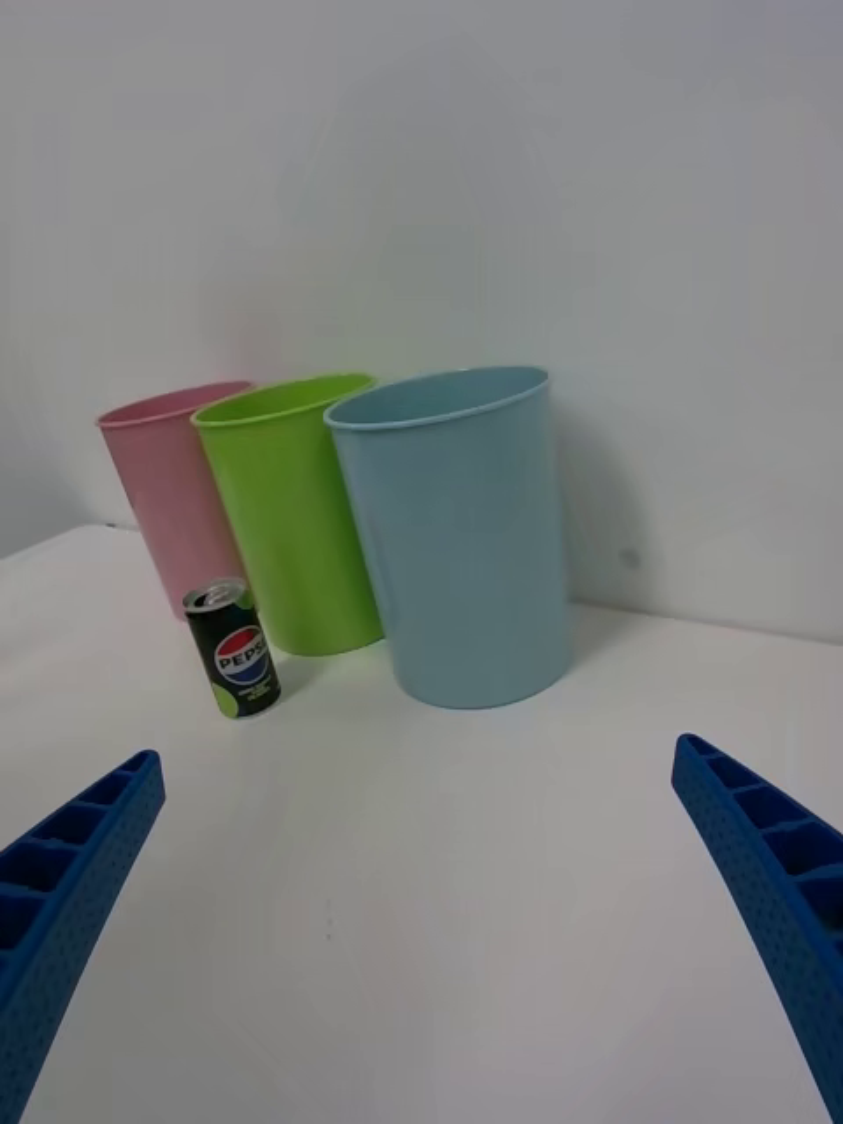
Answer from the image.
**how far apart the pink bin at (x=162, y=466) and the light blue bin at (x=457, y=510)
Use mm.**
343mm.

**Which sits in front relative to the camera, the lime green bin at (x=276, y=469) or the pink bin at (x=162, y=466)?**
The lime green bin.

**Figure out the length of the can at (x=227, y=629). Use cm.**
10.8cm.

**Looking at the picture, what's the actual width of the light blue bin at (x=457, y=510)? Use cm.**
14.1cm.

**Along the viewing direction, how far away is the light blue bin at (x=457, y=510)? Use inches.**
17.5in.

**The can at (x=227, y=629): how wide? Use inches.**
1.9in.

